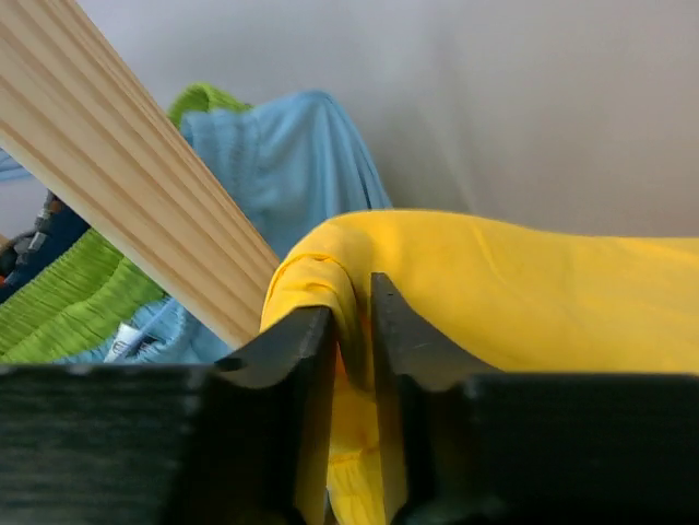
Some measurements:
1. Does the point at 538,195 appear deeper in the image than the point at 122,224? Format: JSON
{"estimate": true}
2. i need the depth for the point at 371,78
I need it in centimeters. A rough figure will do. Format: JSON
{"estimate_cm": 38}
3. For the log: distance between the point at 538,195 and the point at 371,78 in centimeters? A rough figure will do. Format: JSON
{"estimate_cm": 20}
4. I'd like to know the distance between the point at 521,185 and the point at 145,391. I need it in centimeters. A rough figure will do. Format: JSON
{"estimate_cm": 43}
